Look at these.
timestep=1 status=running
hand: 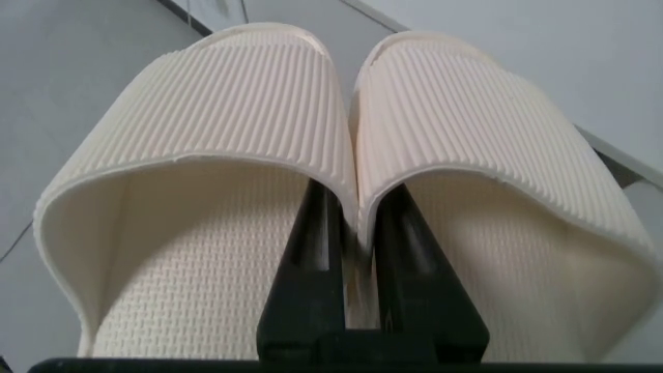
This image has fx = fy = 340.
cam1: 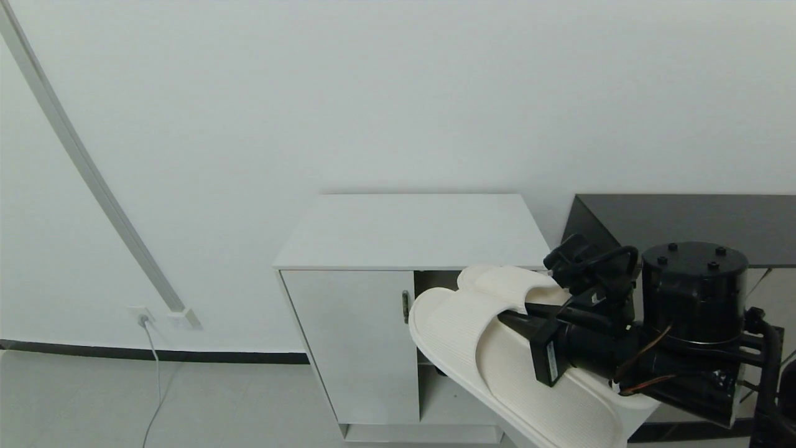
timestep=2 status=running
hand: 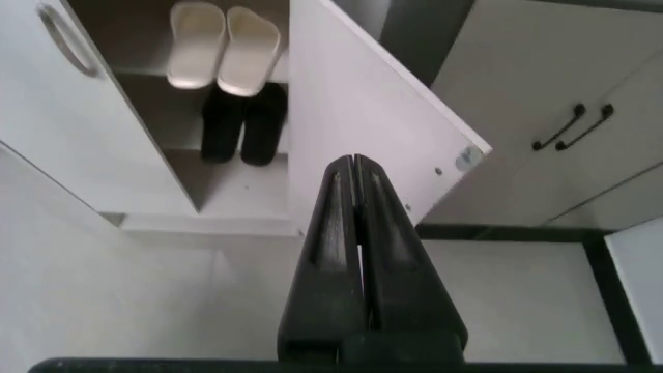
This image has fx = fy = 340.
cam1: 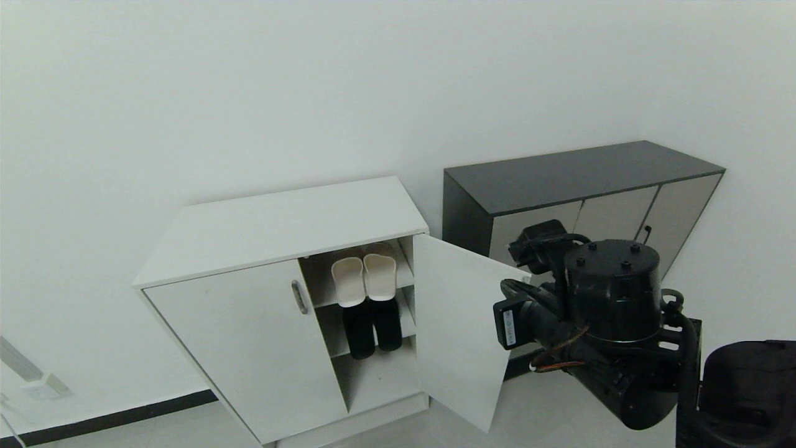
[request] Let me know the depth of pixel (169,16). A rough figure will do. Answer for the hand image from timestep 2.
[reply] About 25 inches.
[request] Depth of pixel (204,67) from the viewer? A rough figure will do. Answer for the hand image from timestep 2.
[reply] That's 22 inches.
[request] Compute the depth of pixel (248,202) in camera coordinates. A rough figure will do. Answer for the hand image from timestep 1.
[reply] Its depth is about 7 inches.
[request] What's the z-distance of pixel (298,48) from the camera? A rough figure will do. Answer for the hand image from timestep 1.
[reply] About 8 inches from the camera.
